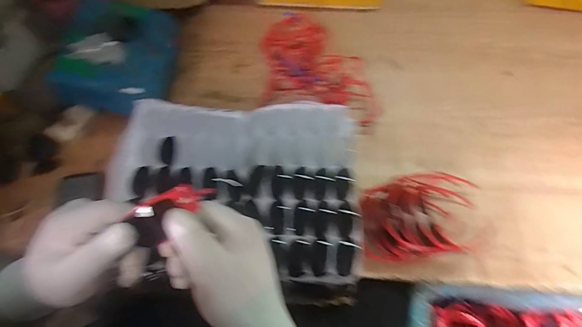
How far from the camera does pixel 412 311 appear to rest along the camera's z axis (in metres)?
0.548

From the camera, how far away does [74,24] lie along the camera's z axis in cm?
68.2

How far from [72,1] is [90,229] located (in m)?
0.645

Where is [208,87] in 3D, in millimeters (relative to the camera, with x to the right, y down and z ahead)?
(-196, -179, 732)

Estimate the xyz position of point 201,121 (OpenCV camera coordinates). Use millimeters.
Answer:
(-160, -75, 550)

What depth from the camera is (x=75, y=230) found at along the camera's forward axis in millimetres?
243

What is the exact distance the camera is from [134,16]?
2.254 ft

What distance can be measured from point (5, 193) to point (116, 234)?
1.709 feet

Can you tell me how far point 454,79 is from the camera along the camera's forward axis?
733 mm

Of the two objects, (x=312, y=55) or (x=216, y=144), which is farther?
(x=312, y=55)

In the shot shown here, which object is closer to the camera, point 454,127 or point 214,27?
point 454,127

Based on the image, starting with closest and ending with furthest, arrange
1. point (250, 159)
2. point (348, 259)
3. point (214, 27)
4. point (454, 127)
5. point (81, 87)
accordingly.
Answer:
1. point (348, 259)
2. point (250, 159)
3. point (81, 87)
4. point (454, 127)
5. point (214, 27)

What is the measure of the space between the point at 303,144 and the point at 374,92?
0.892ft

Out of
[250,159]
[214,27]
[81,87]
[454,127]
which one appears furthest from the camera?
[214,27]

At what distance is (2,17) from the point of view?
640mm

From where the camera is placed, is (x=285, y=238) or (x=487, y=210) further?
(x=487, y=210)

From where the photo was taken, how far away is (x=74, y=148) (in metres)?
0.649

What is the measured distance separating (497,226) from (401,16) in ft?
1.844

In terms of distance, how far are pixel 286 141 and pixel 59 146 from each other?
49.7cm

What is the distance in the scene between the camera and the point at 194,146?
539 mm

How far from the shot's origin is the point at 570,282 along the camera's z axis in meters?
0.540

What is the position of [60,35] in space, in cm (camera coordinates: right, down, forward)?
(-52.5, -29.1, 70.4)

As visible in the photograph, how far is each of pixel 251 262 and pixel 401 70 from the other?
659 mm
